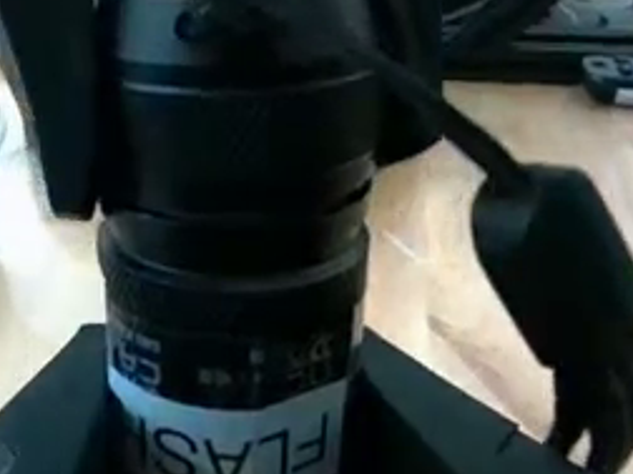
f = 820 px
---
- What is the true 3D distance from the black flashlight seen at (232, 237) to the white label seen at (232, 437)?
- 20 mm
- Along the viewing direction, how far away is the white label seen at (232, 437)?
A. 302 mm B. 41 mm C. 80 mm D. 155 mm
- C. 80 mm
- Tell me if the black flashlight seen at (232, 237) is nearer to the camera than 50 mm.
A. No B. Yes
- A. No
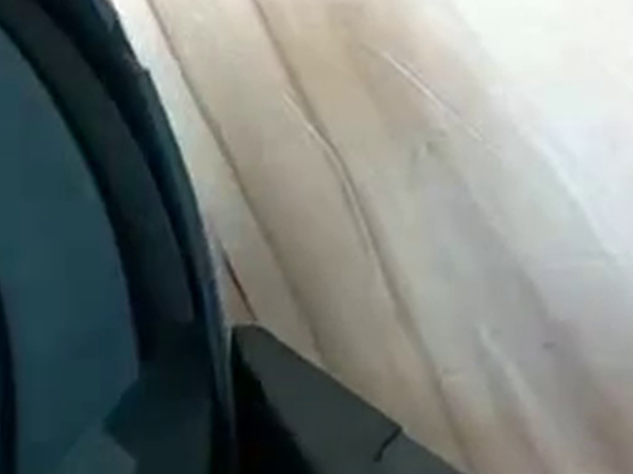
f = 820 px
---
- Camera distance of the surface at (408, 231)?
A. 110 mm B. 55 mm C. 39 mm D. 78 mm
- A. 110 mm
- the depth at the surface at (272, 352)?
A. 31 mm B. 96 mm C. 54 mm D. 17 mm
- B. 96 mm
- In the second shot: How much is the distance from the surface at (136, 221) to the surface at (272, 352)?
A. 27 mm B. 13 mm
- A. 27 mm
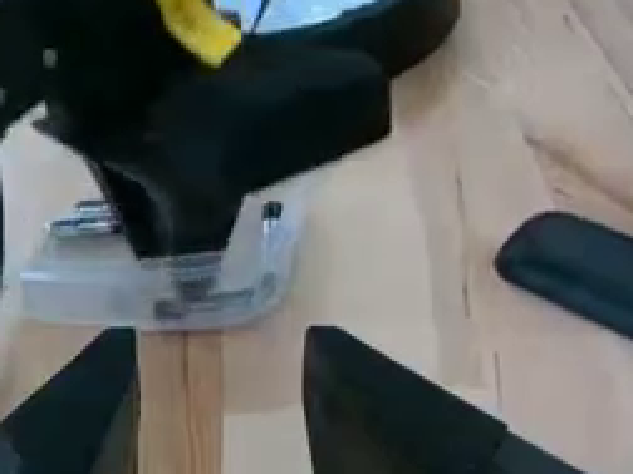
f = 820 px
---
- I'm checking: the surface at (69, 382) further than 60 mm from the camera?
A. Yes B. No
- A. Yes
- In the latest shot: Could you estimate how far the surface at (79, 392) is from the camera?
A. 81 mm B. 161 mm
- A. 81 mm
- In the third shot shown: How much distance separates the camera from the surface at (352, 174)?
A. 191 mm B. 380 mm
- B. 380 mm
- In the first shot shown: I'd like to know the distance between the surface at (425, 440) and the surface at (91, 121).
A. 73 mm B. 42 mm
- B. 42 mm
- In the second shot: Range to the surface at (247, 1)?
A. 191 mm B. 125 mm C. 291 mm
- B. 125 mm
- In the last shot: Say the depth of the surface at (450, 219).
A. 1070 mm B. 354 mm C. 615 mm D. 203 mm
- B. 354 mm
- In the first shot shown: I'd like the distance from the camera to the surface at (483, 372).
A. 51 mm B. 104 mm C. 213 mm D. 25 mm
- C. 213 mm
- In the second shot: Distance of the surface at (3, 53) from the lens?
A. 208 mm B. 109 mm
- B. 109 mm
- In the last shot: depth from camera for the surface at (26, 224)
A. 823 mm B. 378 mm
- B. 378 mm
